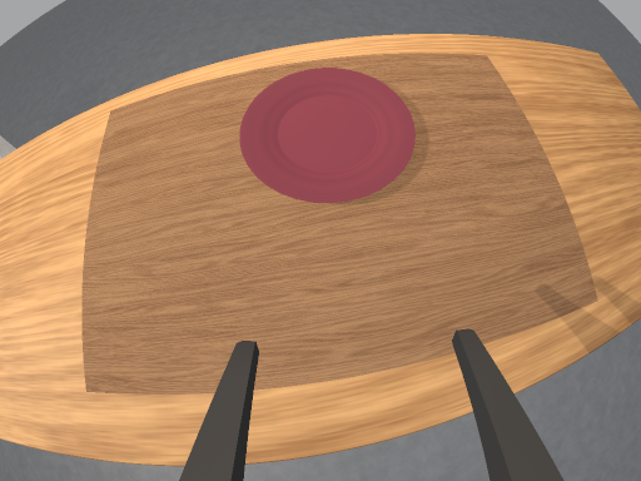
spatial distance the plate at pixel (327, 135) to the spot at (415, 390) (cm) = 29.0
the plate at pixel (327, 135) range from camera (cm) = 35.6
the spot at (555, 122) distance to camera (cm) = 36.9
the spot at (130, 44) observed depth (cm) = 174.5
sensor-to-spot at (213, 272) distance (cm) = 31.1
